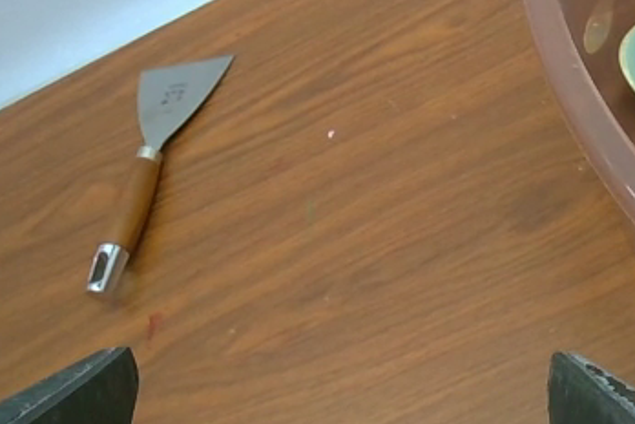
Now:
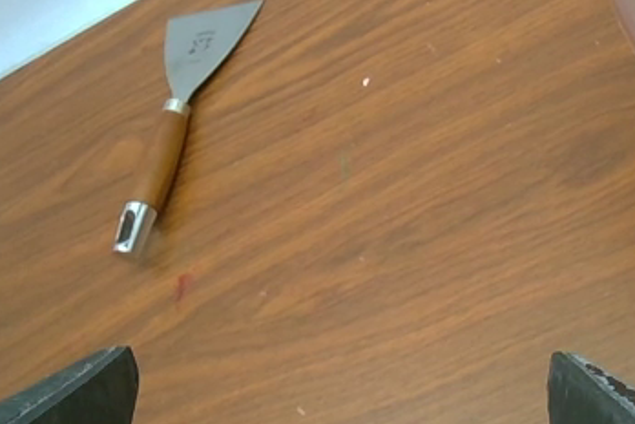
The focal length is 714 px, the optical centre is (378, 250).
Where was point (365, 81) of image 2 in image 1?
[330, 133]
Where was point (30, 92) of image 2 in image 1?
[2, 138]
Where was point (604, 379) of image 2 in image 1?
on the gripper
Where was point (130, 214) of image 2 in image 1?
[103, 255]
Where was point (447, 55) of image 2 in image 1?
[406, 110]
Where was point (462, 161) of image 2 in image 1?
[420, 208]
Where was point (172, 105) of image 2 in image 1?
[145, 152]
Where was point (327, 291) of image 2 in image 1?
[293, 329]
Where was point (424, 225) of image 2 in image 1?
[385, 267]
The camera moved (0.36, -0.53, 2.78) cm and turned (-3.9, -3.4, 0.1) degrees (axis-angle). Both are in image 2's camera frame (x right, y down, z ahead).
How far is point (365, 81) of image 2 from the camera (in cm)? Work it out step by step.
Match in image 1: (330, 133)
Lens distortion: small
Corrected for the turn = (330, 133) rotated by (3.9, 3.4, -0.1) degrees = (372, 83)
Parallax in x = 372 - 365 = 7 px, too small to triangulate
Depth by eye ≈ 46.7 cm
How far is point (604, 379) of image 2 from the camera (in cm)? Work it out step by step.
Match in image 1: it moves with the camera, so can't triangulate
Depth by eye ≈ 12.3 cm
